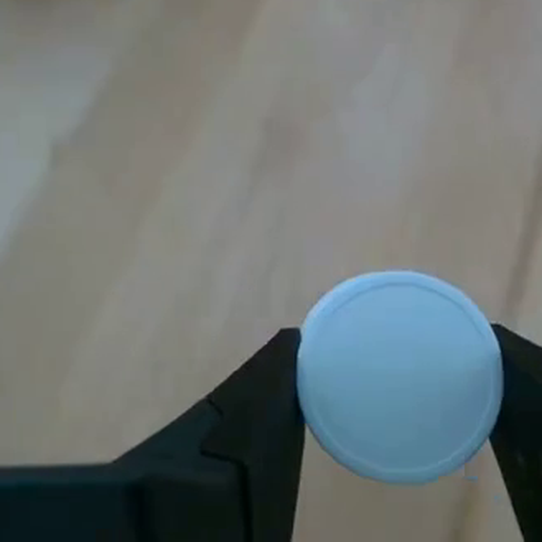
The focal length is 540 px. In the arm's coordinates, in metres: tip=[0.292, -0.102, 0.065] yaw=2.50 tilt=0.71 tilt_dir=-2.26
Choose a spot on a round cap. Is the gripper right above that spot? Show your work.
Round cap: at (401, 353)
Spot straight below the gripper: (386, 344)
Gap right in the picture ≈ 0.000 m
Gap up in the picture ≈ -0.005 m
Picture right, in the arm's axes = (cos(yaw), sin(yaw)) = (cos(2.50), sin(2.50)) = (-0.801, 0.598)
Picture up, in the arm's axes = (-sin(yaw), cos(yaw)) = (-0.598, -0.801)
Move = gap right × picture right + gap up × picture up = 0.000 × (-0.801, 0.598) + (-0.005) × (-0.598, -0.801) = (0.003, 0.004) m
Target = tip + move = (0.292, -0.102) + (0.003, 0.004) = (0.295, -0.098) m
Distance to move = √(0.003² + 0.004²) = 0.005 m
Lined up (within 0.02 m)? 0.005 < 0.02, so yes
